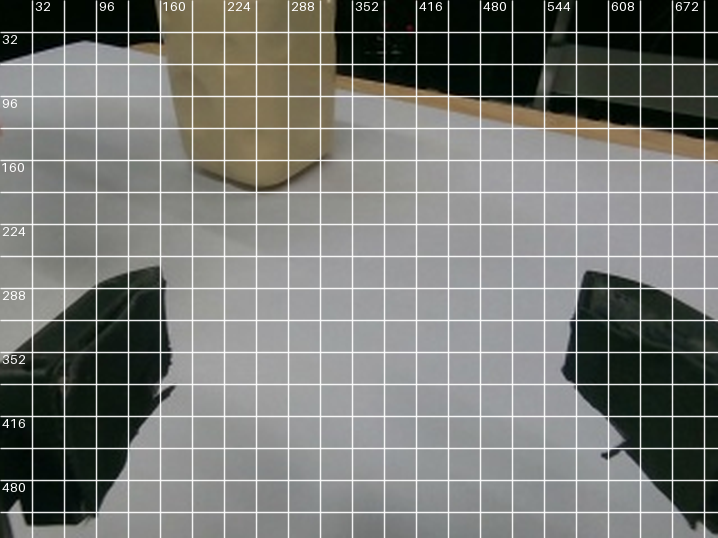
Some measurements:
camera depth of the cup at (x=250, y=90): 25.8 cm.
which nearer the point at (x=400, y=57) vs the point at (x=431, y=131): The point at (x=431, y=131).
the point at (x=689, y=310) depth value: 8.0 cm.
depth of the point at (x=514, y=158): 34.9 cm.
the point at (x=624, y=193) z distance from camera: 31.1 cm.
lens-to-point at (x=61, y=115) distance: 39.9 cm.
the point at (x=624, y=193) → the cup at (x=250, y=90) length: 23.2 cm.
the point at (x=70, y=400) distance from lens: 6.0 cm.
